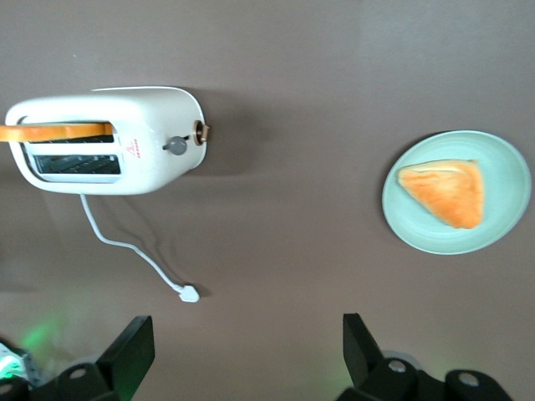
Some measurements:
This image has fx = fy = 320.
Give the distance from the end effector fingertips to the toaster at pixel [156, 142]. Give it in centimetres.
Answer: 30.2
